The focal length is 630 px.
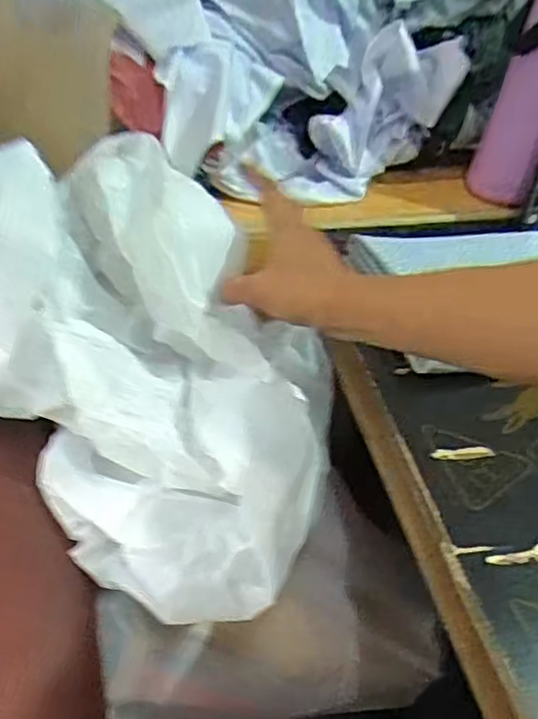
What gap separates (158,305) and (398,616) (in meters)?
0.437

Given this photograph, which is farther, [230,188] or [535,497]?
[230,188]

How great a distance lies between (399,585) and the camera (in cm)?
72.1

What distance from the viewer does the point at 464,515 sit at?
0.501m

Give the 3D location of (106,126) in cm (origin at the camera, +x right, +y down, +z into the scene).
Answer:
(-18.4, -24.1, 74.6)

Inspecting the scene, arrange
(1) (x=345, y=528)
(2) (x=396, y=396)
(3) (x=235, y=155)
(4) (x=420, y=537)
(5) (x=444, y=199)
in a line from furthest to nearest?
(5) (x=444, y=199), (3) (x=235, y=155), (1) (x=345, y=528), (2) (x=396, y=396), (4) (x=420, y=537)

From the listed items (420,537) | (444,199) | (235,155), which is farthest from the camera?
(444,199)

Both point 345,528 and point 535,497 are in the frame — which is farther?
point 345,528

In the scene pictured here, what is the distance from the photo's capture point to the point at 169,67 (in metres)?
0.728

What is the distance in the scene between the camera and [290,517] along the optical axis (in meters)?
0.502

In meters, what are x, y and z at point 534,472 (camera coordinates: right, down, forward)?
(0.209, 0.099, 0.546)

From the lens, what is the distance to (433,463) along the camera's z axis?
542mm

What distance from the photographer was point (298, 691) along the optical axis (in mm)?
615

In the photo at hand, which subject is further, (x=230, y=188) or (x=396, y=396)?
(x=230, y=188)

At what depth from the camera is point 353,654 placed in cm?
65.0

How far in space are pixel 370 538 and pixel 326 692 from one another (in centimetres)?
17.9

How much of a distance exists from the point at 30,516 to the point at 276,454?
0.213 m

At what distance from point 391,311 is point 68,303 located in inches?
10.24

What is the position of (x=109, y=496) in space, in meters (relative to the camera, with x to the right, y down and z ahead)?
(-0.134, 0.115, 0.504)

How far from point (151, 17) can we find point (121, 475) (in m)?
0.494

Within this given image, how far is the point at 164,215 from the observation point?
56.8cm

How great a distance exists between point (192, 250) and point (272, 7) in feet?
1.048

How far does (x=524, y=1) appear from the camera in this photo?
2.845 feet
